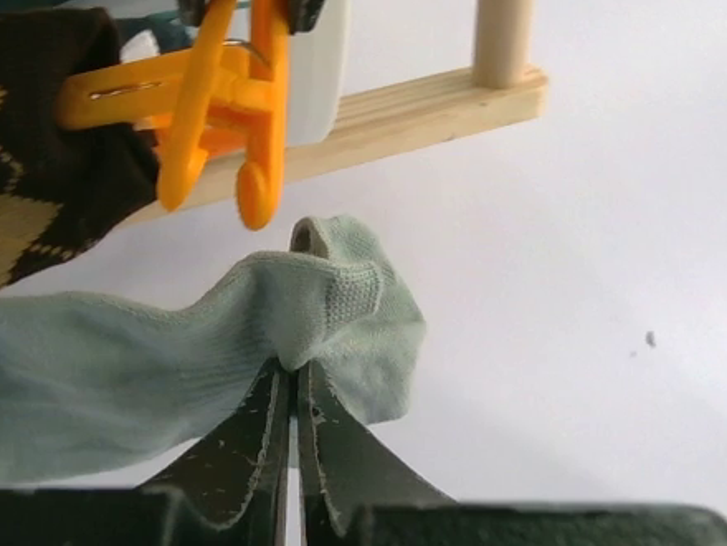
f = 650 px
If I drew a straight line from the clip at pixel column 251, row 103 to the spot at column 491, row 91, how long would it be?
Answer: about 24.9 cm
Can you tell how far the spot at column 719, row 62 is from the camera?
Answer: about 53.5 cm
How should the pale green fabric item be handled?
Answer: Grip the fabric gently and lift it slowly so that it does not slip or snag.
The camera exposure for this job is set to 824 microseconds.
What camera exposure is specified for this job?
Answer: The specified camera exposure is 824 microseconds.
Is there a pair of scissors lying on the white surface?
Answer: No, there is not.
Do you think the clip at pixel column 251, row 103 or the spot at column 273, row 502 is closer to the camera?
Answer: the spot at column 273, row 502
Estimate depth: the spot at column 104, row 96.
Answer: about 17.1 cm
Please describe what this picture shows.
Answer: Dark gripper fingers are positioned at a pale green knitted fabric item on a white surface, near a wooden rack with an orange clip holding a dark patterned fabric.
